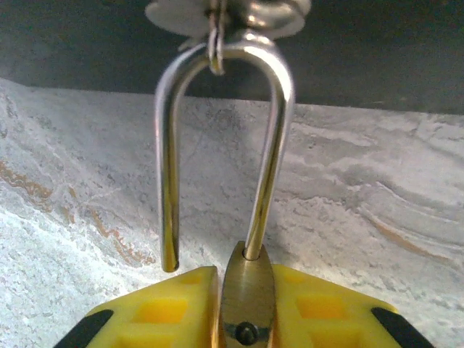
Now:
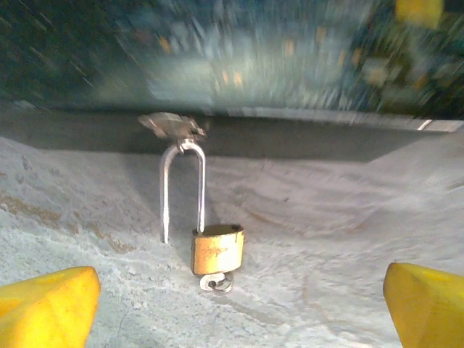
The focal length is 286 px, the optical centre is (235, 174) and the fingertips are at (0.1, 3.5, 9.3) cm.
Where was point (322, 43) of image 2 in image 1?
out of view
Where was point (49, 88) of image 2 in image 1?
out of view
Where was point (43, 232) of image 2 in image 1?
[30, 214]
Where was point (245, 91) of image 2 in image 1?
out of view
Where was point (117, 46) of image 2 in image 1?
out of view
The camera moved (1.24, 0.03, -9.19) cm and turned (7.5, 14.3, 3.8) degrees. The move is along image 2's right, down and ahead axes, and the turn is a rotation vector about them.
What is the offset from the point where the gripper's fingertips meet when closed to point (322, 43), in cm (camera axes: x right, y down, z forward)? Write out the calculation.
Same point in image 1: out of view, so can't triangulate
Estimated depth ≈ 10.8 cm
Right of the camera = (x - centre x) × depth / focal length = (322 - 235) × 10.8 / 286 = 3.3 cm
Down from the camera = (y - centre y) × depth / focal length = (43 - 174) × 10.8 / 286 = -4.9 cm
Offset = (right, down, depth) - fingertips = (3.3, -4.9, 10.8) - (0.1, 3.5, 9.3) = (3.2, -8.4, 1.5) cm
Would closing now pinch that exact spot? no
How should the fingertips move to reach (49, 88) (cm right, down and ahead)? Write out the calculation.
Same point in image 1: out of view, so can't triangulate
Estimated depth ≈ 10.8 cm
Right of the camera = (x - centre x) × depth / focal length = (49 - 235) × 10.8 / 286 = -7.0 cm
Down from the camera = (y - centre y) × depth / focal length = (88 - 174) × 10.8 / 286 = -3.2 cm
Offset = (right, down, depth) - fingertips = (-7.0, -3.2, 10.8) - (0.1, 3.5, 9.3) = (-7.1, -6.7, 1.5) cm
Would closing now pinch that exact spot? no
